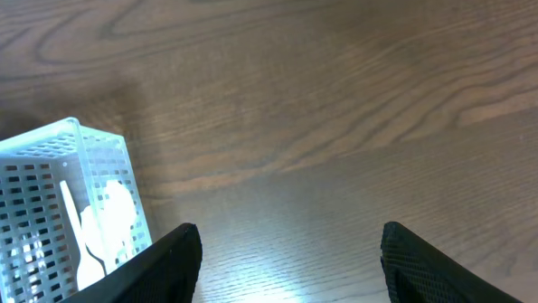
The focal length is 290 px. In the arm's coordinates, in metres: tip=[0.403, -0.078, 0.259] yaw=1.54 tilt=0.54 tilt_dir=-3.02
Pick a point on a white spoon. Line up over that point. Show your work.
White spoon: at (90, 270)
Going straight down, the gripper lands at: (306, 190)
Error right in the image: about -0.274 m
Error up in the image: about -0.105 m
Image right, in the arm's axes = (cos(yaw), sin(yaw)) = (cos(1.54), sin(1.54)) = (0.031, 1.000)
Image up, in the arm's axes = (-sin(yaw), cos(yaw)) = (-1.000, 0.031)
Move = error right * image right + error up * image up = -0.274 * (0.031, 1.000) + (-0.105) * (-1.000, 0.031) = (0.097, -0.277) m
Target = tip + move = (0.403, -0.078) + (0.097, -0.277) = (0.500, -0.355) m
Distance to move = sqrt(0.097^2 + (-0.277)^2) = 0.293 m
Lined up to begin with (within 0.02 m)? 0.293 >= 0.02, so no
